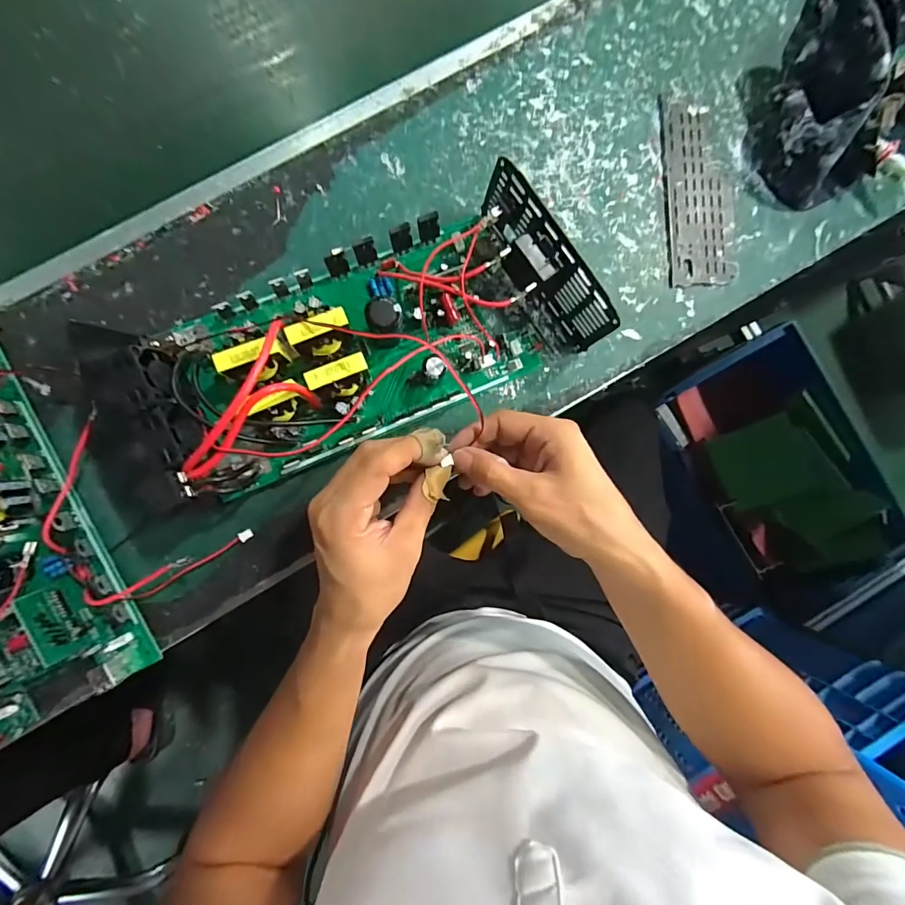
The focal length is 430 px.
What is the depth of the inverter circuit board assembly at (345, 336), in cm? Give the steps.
Edges: (89, 447), (578, 254)
True span: about 35.7 cm
Span in the image = sqrt((578 - 89)^2 + (447 - 254)^2) = 526 px
Distance = focal length * true span / span in the image = 430 * 35.7 / 526 = 29.2 cm
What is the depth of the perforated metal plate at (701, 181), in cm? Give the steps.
Edges: (689, 103), (700, 286)
True span: about 14.9 cm
Span in the image = sqrt((700 - 689)^2 + (286 - 103)^2) = 183 px
Distance = focal length * true span / span in the image = 430 * 14.9 / 183 = 35.0 cm
